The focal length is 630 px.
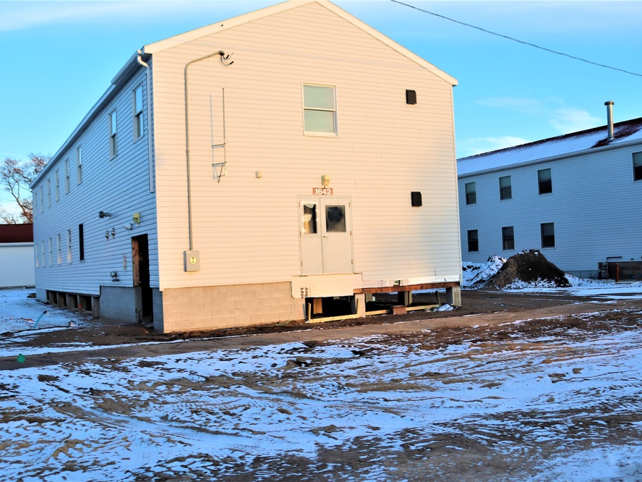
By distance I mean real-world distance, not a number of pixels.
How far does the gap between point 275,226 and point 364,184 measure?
2.61 m

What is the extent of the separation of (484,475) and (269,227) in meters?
10.3

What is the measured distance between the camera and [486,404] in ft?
21.2

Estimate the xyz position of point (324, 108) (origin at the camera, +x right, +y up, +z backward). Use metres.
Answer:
(0.10, 3.19, -15.05)

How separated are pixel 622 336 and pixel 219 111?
9172 mm

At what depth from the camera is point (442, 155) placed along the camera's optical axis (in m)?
16.7

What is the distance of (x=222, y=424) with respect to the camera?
5.93 metres

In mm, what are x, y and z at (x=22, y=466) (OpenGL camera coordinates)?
(-2308, -1743, -4804)

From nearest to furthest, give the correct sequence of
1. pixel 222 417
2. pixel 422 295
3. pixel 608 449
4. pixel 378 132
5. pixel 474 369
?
pixel 608 449, pixel 222 417, pixel 474 369, pixel 378 132, pixel 422 295

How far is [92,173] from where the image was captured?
1835 centimetres

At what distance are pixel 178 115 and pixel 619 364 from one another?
959 centimetres

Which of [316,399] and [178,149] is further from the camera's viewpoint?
[178,149]

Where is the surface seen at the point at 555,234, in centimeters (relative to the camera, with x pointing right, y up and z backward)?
(1126, 33, -3021)

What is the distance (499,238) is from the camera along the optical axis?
3318 centimetres

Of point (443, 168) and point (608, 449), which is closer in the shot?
point (608, 449)

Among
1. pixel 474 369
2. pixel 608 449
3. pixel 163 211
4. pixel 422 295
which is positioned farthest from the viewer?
pixel 422 295

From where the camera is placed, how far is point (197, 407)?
6594 mm

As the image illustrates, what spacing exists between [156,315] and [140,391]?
6.10m

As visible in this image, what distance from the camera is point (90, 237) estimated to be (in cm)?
1902

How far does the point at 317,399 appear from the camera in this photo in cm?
683

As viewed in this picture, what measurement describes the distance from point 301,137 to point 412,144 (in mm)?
3209

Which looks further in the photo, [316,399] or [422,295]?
[422,295]

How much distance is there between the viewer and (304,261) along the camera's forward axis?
14621mm
